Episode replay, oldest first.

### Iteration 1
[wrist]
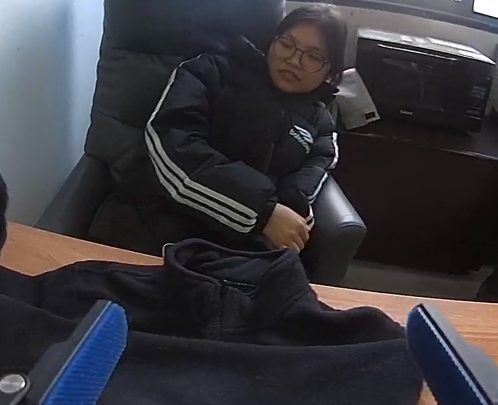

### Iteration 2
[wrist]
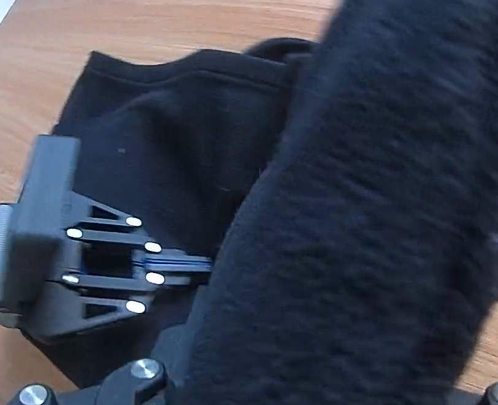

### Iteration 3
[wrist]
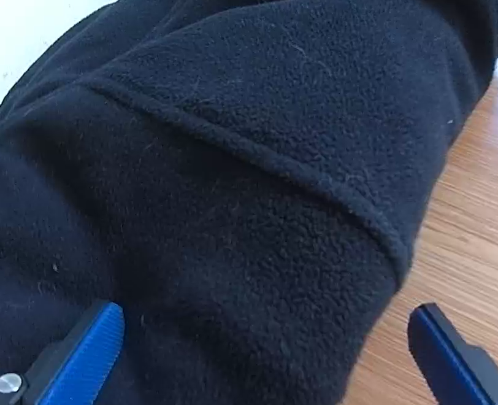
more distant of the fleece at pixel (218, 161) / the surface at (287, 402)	fleece at pixel (218, 161)
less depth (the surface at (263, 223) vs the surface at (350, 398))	surface at (263, 223)
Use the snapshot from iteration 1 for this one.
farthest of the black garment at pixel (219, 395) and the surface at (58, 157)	surface at (58, 157)
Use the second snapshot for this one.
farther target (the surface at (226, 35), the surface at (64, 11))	surface at (64, 11)
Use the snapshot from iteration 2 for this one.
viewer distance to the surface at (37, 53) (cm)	54.0
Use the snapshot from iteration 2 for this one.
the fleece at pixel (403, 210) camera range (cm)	5.6
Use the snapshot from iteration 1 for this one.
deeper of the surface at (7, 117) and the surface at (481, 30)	surface at (481, 30)
